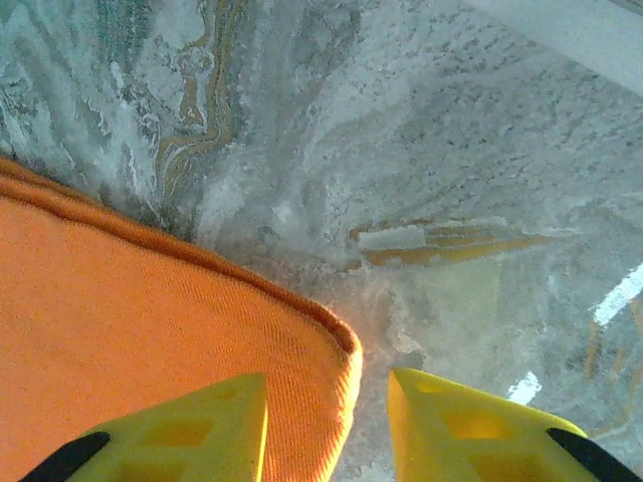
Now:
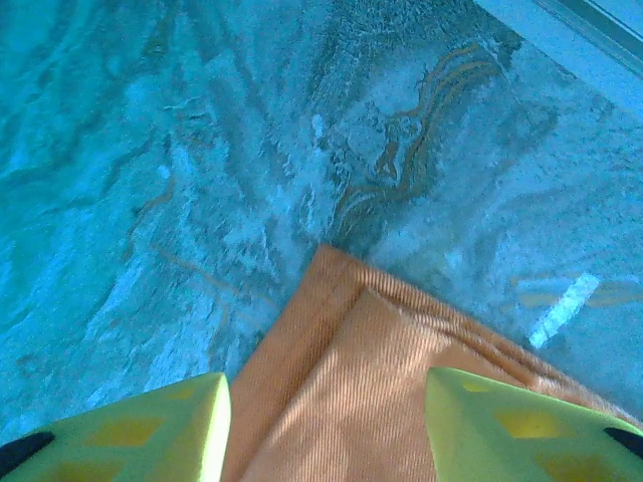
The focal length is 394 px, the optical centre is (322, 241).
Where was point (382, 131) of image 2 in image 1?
[177, 69]
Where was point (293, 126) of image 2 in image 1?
[97, 78]
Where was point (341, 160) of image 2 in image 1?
[147, 110]
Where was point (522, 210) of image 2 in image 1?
[345, 143]
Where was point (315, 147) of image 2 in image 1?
[121, 99]
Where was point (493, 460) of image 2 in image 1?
on the gripper
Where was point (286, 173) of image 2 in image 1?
[103, 133]
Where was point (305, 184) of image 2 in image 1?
[122, 142]
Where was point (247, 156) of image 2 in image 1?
[67, 119]
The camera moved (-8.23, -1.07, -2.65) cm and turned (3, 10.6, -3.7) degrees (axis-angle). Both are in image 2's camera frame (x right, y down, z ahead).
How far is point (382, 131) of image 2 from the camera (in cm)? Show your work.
Match in image 1: (177, 69)
Lens distortion: small
Corrected for the turn = (177, 69) rotated by (-3, -10.6, 3.7) degrees = (104, 67)
Parallax in x = 104 - 382 = -278 px
Pixels from centre = 104 - 322 = -218 px
Depth = (focal length * move right - pixels from centre * move ahead) / parallax = (394 * (-8.23) - (-218) * (-2.65)) / (-278) = (-3242.62 - 577.7) / (-278) = -3820.32 / (-278) = 13.7 cm
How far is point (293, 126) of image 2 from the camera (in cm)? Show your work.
Match in image 1: (97, 78)
Lens distortion: small
Corrected for the turn = (97, 78) rotated by (-3, -10.6, 3.7) degrees = (7, 64)
Parallax in x = 7 - 293 = -286 px
Pixels from centre = 7 - 322 = -315 px
Depth = (focal length * move right - pixels from centre * move ahead) / parallax = (394 * (-8.23) - (-315) * (-2.65)) / (-286) = (-3242.62 - 834.75) / (-286) = -4077.37 / (-286) = 14.3 cm
